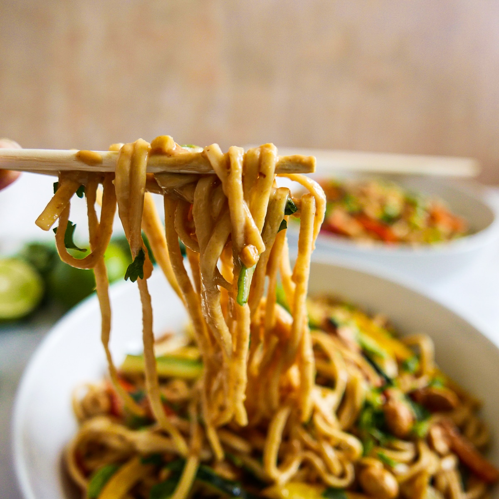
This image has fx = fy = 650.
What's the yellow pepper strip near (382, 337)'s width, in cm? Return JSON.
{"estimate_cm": 0.8}

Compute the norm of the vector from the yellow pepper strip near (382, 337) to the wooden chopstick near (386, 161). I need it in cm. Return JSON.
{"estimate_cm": 30.6}

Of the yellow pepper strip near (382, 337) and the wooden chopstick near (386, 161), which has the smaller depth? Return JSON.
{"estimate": "yellow pepper strip"}

